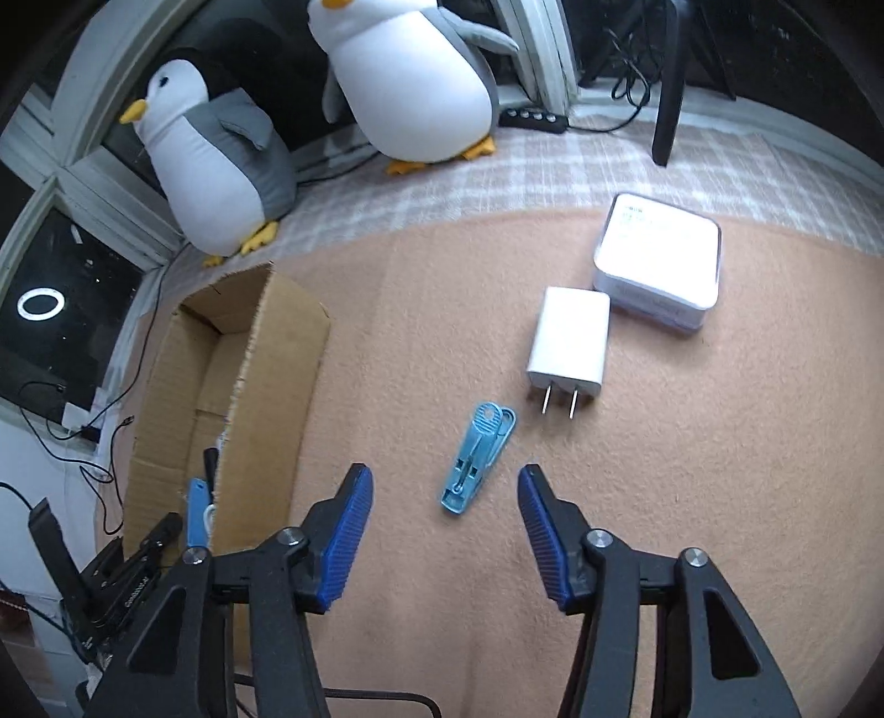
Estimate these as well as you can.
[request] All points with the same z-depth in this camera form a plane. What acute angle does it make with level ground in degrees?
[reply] Approximately 32°.
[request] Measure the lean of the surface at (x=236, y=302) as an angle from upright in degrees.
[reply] Approximately 7°.
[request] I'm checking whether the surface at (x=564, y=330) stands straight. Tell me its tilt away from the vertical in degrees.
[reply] Approximately 89°.
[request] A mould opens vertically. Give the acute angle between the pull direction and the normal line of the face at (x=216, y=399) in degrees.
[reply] Approximately 0°.
